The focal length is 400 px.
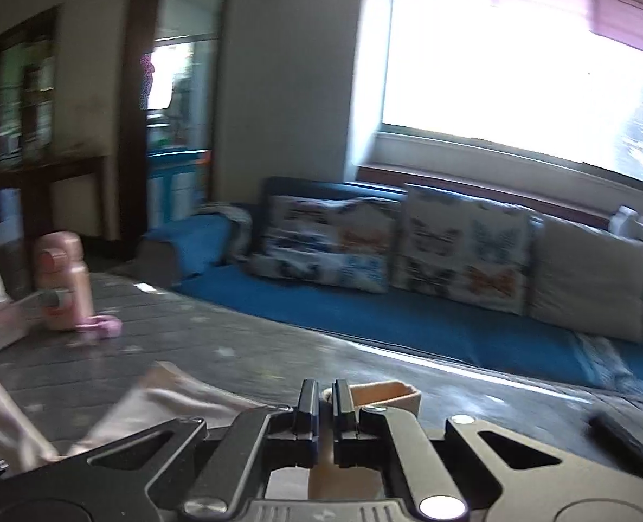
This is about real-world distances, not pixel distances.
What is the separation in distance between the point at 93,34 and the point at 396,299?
2740 millimetres

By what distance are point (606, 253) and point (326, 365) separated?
1.57 meters

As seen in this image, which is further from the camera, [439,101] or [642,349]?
[439,101]

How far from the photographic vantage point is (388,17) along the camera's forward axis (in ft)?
7.56

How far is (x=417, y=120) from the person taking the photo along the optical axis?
2536mm

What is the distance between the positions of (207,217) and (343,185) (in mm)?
678

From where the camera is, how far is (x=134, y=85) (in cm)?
236.8

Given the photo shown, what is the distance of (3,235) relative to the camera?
10.287 ft

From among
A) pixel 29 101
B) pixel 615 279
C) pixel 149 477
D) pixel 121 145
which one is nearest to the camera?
pixel 149 477

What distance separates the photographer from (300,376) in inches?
20.40

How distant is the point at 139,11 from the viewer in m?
2.16

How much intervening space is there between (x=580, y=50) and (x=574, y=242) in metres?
1.54

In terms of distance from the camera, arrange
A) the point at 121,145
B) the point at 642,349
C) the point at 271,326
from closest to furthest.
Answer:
1. the point at 271,326
2. the point at 642,349
3. the point at 121,145

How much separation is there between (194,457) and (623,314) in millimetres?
1897

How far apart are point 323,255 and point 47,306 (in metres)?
1.29

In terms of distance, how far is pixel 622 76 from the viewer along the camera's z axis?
1.94 m

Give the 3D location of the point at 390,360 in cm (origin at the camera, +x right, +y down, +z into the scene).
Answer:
(10.1, 14.5, 57.4)

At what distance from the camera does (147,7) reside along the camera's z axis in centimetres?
219.8

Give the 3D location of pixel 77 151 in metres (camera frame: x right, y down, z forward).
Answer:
(-1.722, -0.811, 2.416)

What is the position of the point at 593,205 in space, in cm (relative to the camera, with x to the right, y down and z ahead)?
(173.2, -38.8, 213.2)

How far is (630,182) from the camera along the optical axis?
2.07m

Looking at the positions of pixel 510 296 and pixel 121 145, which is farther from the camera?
pixel 121 145

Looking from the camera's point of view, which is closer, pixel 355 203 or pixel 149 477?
pixel 149 477
